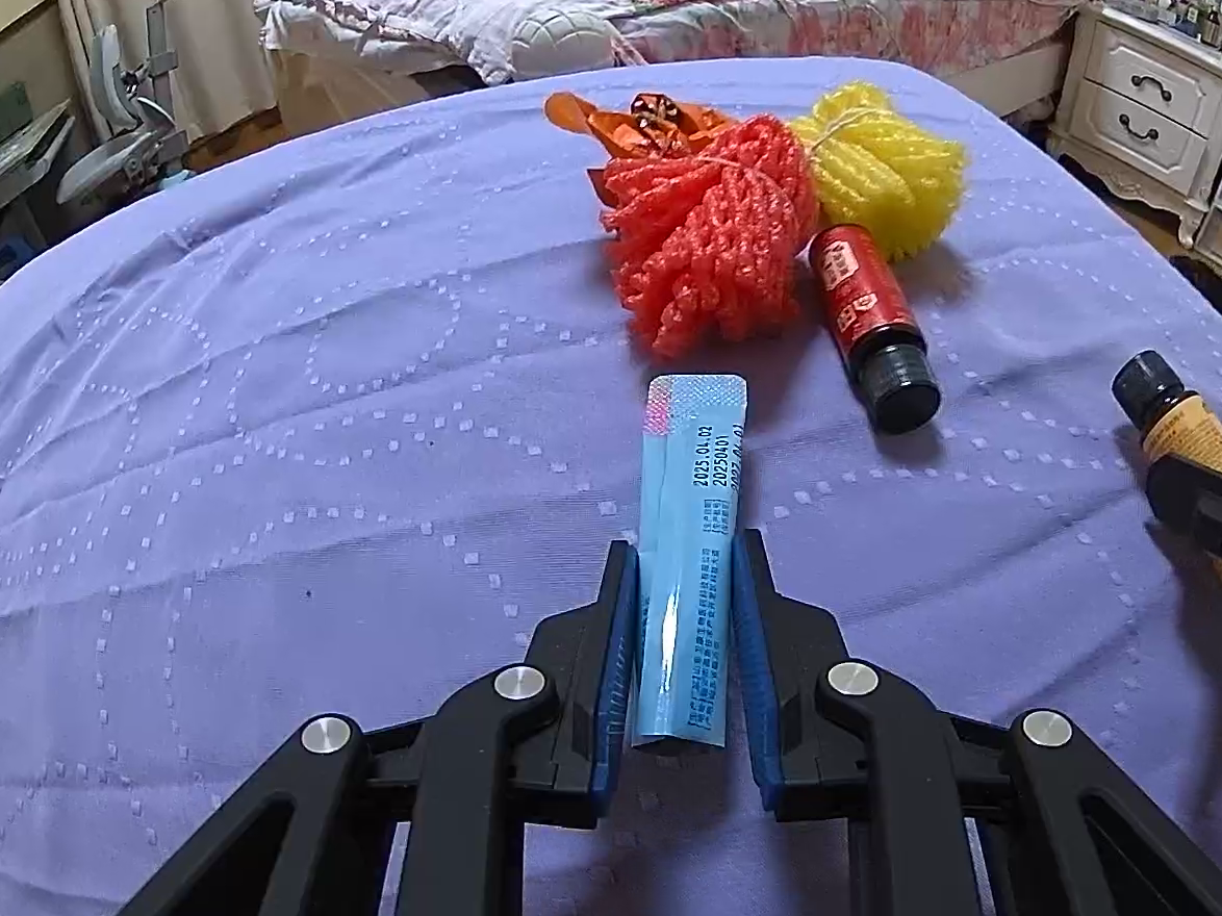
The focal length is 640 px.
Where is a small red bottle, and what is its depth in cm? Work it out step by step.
Location: (880, 338)
Edges: (836, 343), (911, 313)
Apparent size = √((911 − 836)² + (343 − 313)²) = 81 px
Physical size ≈ 2.2 cm
Depth = focal length × physical size ÷ apparent size = 640 × 2.2 ÷ 81 = 17.4 cm
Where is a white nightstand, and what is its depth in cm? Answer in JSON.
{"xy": [1151, 103], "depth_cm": 124.7}
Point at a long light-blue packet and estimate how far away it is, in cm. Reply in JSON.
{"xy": [694, 413], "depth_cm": 14.3}
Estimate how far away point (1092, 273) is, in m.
0.214
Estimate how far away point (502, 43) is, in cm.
51.1
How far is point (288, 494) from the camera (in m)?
0.153
